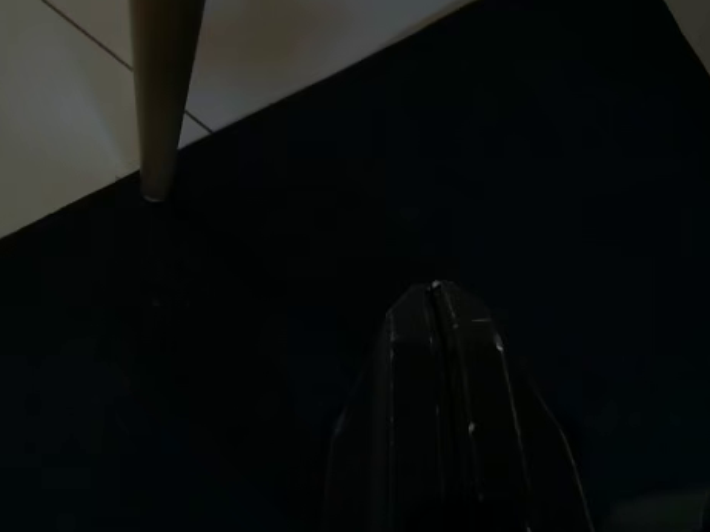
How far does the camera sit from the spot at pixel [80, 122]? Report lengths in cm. 61
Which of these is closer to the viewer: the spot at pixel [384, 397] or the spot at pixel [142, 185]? spot at pixel [384, 397]
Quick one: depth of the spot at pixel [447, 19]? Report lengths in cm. 69
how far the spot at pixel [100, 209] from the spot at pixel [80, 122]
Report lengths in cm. 9
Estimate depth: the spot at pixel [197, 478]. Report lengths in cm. 59
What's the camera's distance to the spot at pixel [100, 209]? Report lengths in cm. 60
